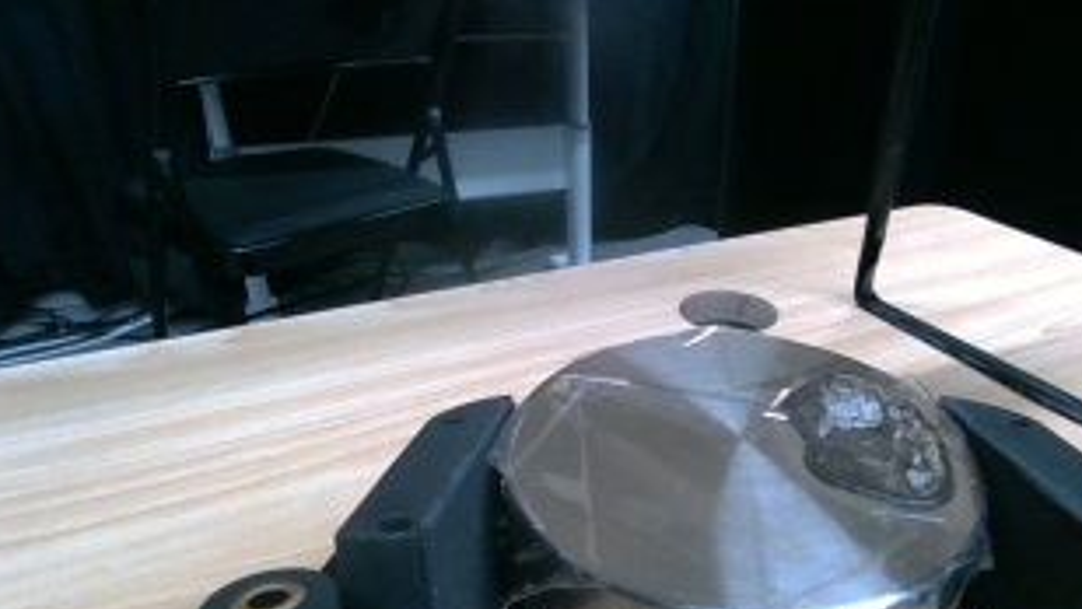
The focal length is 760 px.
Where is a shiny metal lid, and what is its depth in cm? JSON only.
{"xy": [744, 488], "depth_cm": 8.1}
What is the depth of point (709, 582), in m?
0.069
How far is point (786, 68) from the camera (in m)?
1.350
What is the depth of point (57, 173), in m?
1.536
